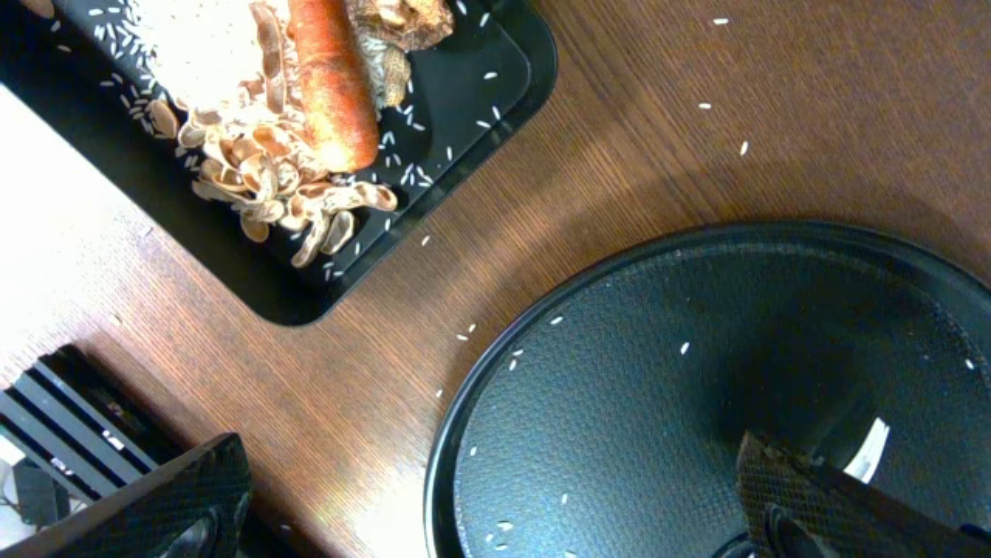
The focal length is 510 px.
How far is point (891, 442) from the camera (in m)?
0.291
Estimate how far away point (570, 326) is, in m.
0.279
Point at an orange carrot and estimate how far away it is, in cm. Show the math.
Position in the image: (338, 106)
Opposite edges: (302, 89), (366, 78)
Size in pixels = √((366 - 302)² + (89 - 78)²) = 65 px
Real size ≈ 2.8 cm
Distance = focal length × real size / size in pixels = 510 × 2.8 / 65 = 22.0 cm
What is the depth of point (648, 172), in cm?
25.9
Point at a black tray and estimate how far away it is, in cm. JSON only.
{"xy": [53, 76], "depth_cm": 25.1}
